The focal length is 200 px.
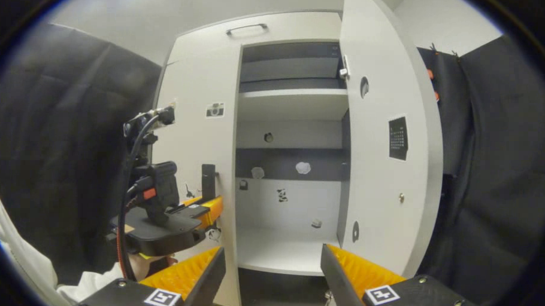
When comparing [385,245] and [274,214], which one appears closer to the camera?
[385,245]

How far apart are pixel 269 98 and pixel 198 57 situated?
229 millimetres

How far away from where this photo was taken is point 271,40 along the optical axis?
365 millimetres

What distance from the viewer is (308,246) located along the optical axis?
50.5 centimetres

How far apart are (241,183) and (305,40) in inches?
22.69

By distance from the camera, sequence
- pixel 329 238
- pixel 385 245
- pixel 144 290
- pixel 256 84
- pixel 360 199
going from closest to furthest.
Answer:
pixel 144 290, pixel 385 245, pixel 360 199, pixel 329 238, pixel 256 84

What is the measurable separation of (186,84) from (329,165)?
1.644 ft

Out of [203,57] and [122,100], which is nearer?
[203,57]

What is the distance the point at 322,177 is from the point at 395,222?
0.49 metres

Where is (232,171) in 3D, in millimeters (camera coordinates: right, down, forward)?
(-75, 39, 346)

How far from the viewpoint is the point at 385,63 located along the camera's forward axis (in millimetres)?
141

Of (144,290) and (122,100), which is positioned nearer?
(144,290)

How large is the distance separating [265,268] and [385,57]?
0.52 metres

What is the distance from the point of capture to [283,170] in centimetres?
66.0

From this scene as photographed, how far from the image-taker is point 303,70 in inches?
21.91

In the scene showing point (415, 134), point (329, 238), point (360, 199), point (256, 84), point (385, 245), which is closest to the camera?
point (415, 134)

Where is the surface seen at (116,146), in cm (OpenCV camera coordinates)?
(-75.1, -6.0, 70.0)

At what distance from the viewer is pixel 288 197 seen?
646 millimetres

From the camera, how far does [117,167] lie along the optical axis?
69.4 centimetres

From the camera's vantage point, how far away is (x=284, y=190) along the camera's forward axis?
65.4 cm

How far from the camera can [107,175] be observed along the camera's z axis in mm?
635

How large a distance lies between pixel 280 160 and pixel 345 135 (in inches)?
9.89

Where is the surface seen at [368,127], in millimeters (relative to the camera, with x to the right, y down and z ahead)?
(124, -40, 224)
